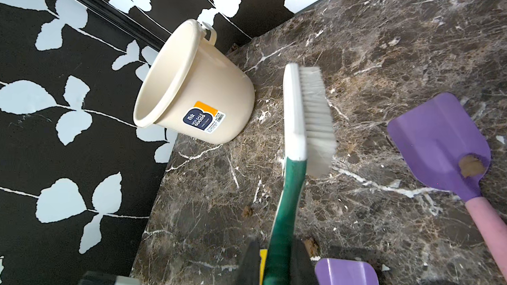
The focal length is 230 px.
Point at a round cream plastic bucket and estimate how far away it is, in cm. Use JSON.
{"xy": [196, 93], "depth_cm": 39.3}
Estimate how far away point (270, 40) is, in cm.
57.3
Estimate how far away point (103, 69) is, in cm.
66.8
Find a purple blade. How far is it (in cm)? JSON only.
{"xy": [435, 134], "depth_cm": 24.4}
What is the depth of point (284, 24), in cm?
55.6
